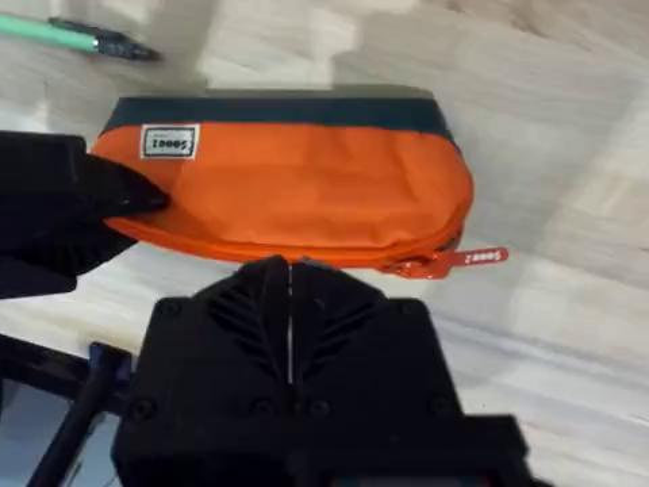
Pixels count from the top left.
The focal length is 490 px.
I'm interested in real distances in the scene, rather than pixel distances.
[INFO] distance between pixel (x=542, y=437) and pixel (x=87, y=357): 48.3 centimetres
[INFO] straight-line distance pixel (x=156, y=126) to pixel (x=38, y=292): 11.4 centimetres
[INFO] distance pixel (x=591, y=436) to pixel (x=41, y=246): 50.3 centimetres
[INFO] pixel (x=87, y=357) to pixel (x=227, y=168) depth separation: 26.2 centimetres
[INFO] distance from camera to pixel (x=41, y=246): 24.0 centimetres
